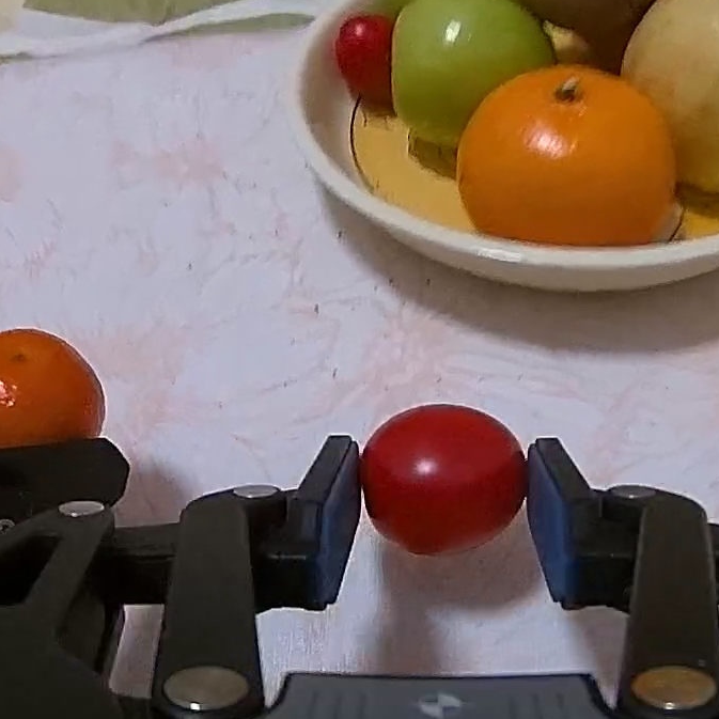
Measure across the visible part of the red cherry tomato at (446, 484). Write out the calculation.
Real size: about 2.7 cm
Edges: (430, 403), (459, 551)
Size in pixels = sqrt((459 - 430)^2 + (551 - 403)^2) = 151 px
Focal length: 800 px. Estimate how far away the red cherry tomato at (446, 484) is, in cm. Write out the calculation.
Depth = focal length * real size / size in pixels = 800 * 2.7 / 151 = 14.3 cm
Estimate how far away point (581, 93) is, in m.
0.21
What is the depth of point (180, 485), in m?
0.20
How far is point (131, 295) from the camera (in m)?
0.25
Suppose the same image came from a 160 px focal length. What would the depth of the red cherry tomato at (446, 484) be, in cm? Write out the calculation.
Depth = focal length * real size / size in pixels = 160 * 2.7 / 151 = 2.9 cm
